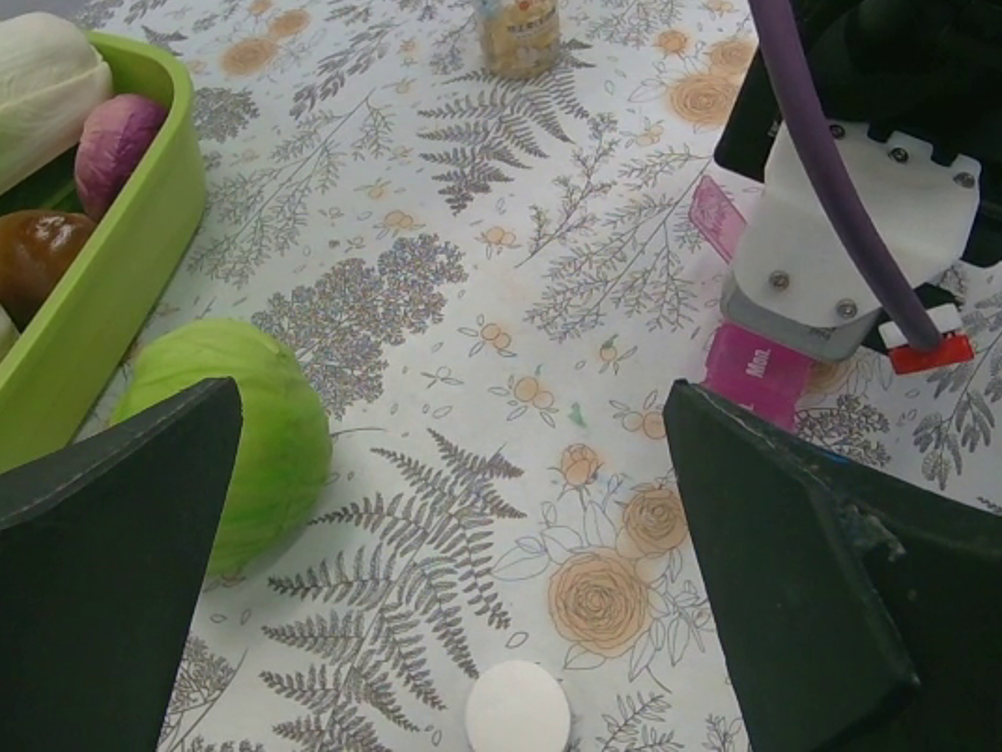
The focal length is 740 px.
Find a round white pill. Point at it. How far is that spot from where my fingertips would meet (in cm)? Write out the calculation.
Where the fingertips would meet: at (453, 398), depth: about 14.9 cm
Round white pill: at (518, 709), depth: about 27.3 cm
Ahead = object depth - fingertip depth = 27.3 - 14.9 = 12.4 cm
Right of the fingertips: about 2.3 cm
Down from the fingertips: about 13.2 cm
Distance = sqrt(ahead^2 + right^2 + down^2) = sqrt(12.4^2 + 2.3^2 + 13.2^2) = 18.3 cm
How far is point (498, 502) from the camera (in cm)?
32.0
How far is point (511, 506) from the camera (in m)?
0.318
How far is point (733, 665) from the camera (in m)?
0.115
